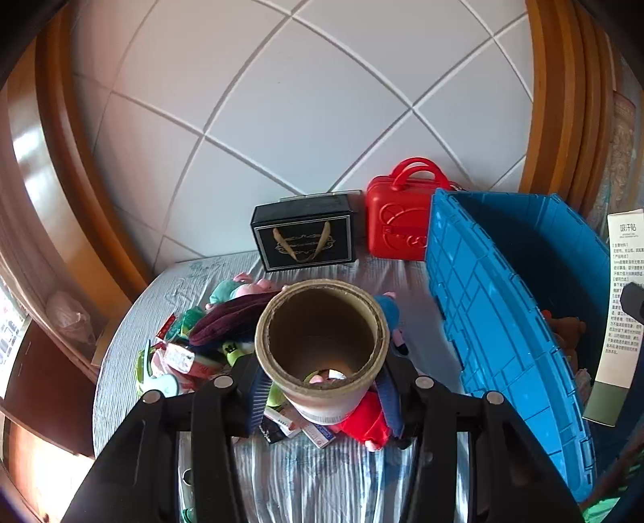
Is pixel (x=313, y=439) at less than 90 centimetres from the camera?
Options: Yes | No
Yes
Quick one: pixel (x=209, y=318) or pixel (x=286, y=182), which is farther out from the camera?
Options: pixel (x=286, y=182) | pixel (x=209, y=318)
pixel (x=286, y=182)
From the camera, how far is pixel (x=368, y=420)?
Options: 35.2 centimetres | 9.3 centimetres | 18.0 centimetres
35.2 centimetres
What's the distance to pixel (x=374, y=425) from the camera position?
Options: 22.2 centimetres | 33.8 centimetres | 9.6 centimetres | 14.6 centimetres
33.8 centimetres
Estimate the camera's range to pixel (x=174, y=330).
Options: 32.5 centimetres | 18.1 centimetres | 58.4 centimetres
58.4 centimetres
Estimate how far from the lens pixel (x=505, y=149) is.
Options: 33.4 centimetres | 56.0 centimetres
56.0 centimetres
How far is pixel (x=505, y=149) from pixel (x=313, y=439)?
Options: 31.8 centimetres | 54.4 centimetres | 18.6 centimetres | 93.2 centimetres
93.2 centimetres
